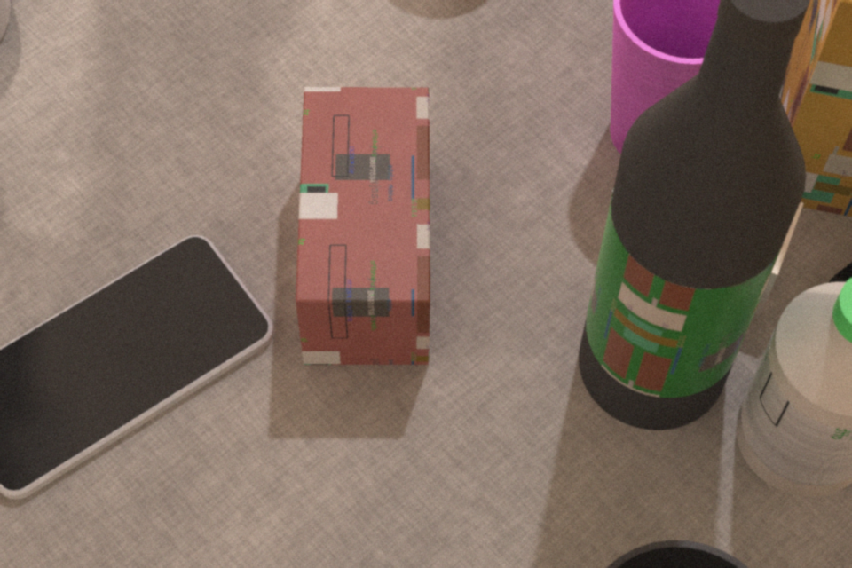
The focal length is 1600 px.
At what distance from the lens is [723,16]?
1.850 ft

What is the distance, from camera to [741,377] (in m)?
0.818

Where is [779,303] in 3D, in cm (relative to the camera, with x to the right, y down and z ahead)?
(18.5, 1.0, 83.8)

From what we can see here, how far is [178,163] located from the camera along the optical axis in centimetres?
87.6

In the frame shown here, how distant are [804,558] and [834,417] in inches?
3.91

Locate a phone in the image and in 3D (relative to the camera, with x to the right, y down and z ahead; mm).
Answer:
[121,360], at (-154, 39, 810)

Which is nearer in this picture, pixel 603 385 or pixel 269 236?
pixel 603 385

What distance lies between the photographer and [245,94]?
898mm

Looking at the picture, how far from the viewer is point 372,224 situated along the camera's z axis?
0.777m

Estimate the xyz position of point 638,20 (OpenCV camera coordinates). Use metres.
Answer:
(0.111, -0.138, 0.839)

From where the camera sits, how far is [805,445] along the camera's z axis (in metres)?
0.738

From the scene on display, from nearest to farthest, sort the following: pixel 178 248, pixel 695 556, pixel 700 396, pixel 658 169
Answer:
pixel 658 169 → pixel 695 556 → pixel 700 396 → pixel 178 248

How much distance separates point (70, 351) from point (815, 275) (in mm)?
389

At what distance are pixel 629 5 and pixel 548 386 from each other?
0.199 m

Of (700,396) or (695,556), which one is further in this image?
(700,396)

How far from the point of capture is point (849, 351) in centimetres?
69.0

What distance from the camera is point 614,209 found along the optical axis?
0.680 metres

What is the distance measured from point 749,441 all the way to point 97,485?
0.320m
